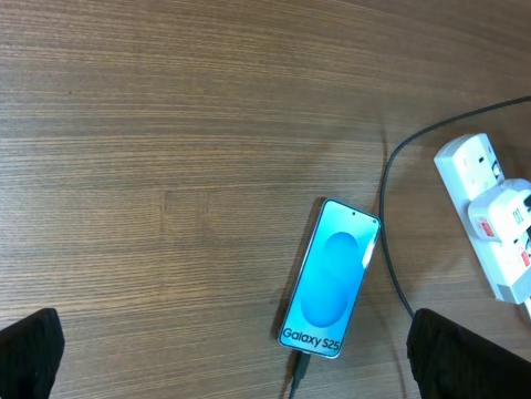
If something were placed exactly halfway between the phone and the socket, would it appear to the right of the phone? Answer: yes
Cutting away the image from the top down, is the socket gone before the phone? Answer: yes
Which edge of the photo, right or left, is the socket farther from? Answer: left
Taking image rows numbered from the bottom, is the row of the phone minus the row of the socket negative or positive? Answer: negative
